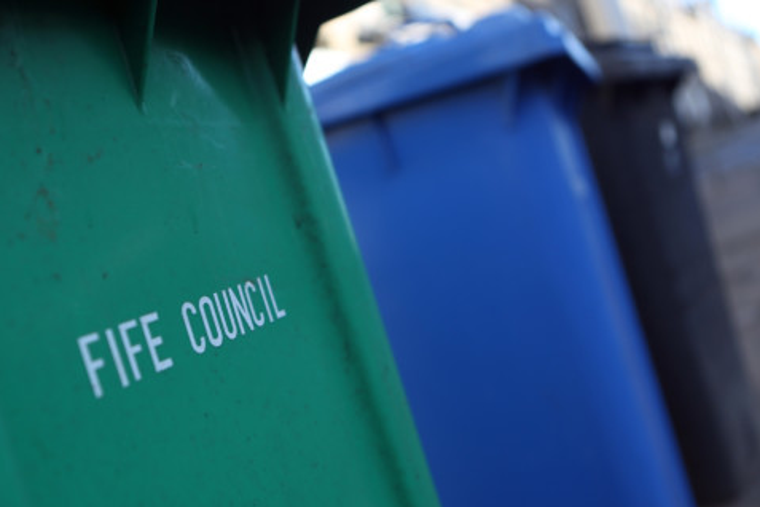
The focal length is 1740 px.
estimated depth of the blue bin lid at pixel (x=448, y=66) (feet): 10.1
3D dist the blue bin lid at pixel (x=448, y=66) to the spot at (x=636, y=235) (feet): 4.1
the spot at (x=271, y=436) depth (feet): 6.6
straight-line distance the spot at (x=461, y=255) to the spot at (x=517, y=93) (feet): 1.0
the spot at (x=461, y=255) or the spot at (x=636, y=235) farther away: spot at (x=636, y=235)
